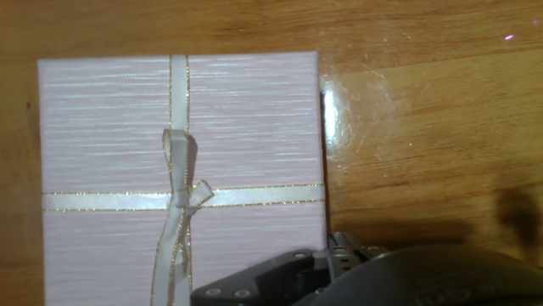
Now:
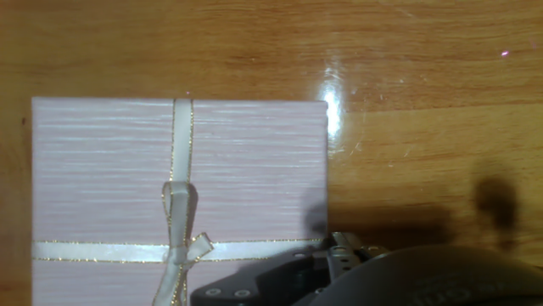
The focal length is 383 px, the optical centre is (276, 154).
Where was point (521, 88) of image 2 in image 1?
[502, 38]
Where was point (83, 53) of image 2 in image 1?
[81, 37]
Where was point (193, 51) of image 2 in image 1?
[184, 27]
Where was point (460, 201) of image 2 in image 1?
[449, 152]
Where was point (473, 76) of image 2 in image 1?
[455, 30]
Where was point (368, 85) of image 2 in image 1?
[353, 46]
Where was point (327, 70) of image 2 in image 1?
[312, 34]
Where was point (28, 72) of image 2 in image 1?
[31, 59]
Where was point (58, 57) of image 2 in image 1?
[58, 42]
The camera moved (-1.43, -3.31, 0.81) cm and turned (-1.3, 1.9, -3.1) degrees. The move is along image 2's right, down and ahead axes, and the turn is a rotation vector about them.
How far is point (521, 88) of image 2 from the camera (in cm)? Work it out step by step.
In image 1: (502, 38)
Lens distortion: small
With the camera's turn undone = (502, 38) rotated by (1.3, -1.9, 3.1) degrees = (493, 43)
Disparity in y = 43 − 88 = -45 px
Pixels from centre = 43 − 154 = -111 px
Depth = (focal length × move down − pixels from centre × move ahead) ÷ disparity = (383 × (-3.31) − (-111) × 0.81) ÷ (-45) = (-1267.73 − (-89.91)) ÷ (-45) = -1177.82 ÷ (-45) = 26.2 cm
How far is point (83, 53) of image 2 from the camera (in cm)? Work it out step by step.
In image 1: (81, 37)
Lens distortion: small
With the camera's turn undone = (81, 37) rotated by (1.3, -1.9, 3.1) degrees = (70, 14)
Disparity in y = 14 − 53 = -39 px
Pixels from centre = 14 − 154 = -140 px
Depth = (focal length × move down − pixels from centre × move ahead) ÷ disparity = (383 × (-3.31) − (-140) × 0.81) ÷ (-39) = (-1267.73 − (-113.4)) ÷ (-39) = -1154.33 ÷ (-39) = 29.6 cm
